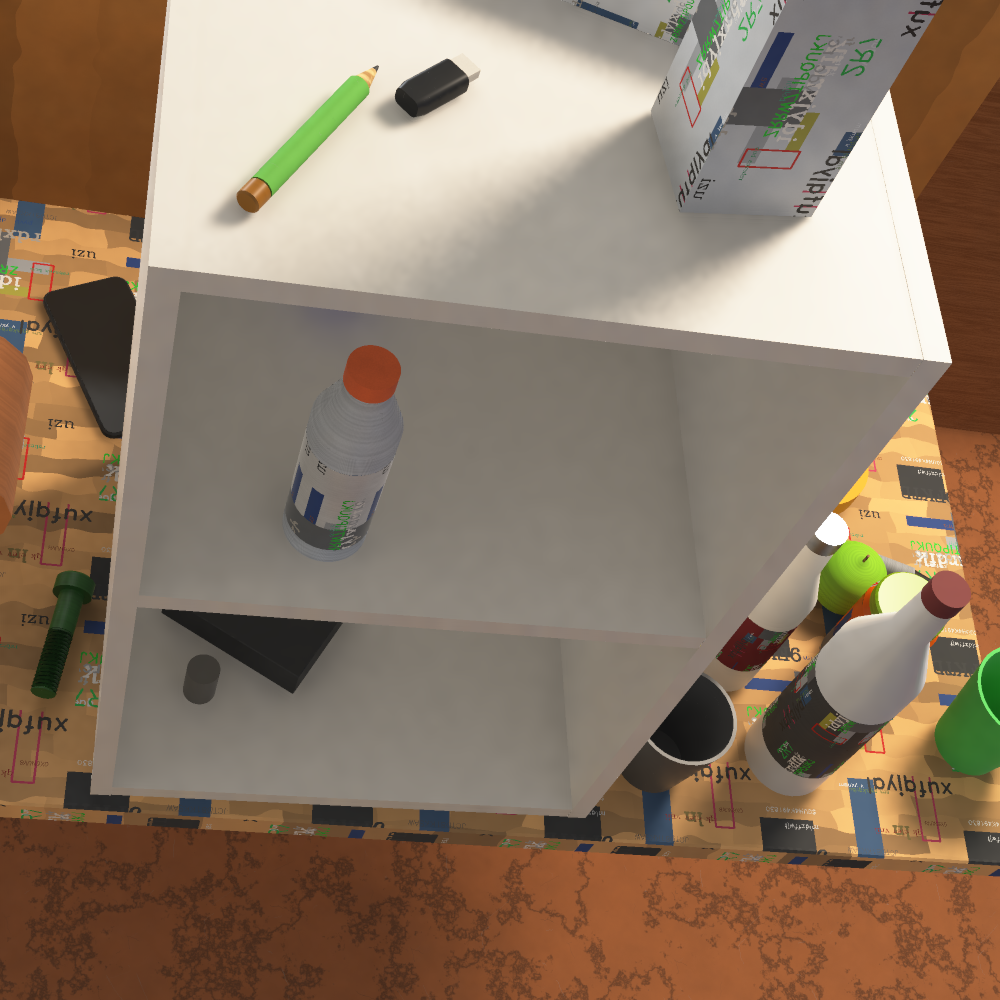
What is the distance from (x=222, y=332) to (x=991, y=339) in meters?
1.78

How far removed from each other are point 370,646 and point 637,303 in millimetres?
628

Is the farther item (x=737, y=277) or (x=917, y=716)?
(x=917, y=716)

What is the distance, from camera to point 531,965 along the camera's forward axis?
2143 millimetres

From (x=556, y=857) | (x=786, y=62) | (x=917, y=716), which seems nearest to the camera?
(x=786, y=62)

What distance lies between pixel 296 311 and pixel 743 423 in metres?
0.31

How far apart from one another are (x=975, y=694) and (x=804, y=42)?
30.81 inches

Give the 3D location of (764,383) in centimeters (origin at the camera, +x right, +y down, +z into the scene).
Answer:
(16.2, -7.1, 101.1)

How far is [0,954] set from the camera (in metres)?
1.99

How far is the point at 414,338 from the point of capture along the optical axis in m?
1.14

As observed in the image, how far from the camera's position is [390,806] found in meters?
1.30

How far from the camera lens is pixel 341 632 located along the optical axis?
4.438 ft

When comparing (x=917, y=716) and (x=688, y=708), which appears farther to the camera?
(x=917, y=716)

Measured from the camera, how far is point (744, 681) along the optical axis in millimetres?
1421

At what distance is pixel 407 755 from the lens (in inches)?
51.60

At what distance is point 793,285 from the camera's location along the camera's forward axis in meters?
0.82

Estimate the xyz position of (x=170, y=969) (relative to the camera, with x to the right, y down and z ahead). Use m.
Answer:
(-0.404, 0.576, 2.029)
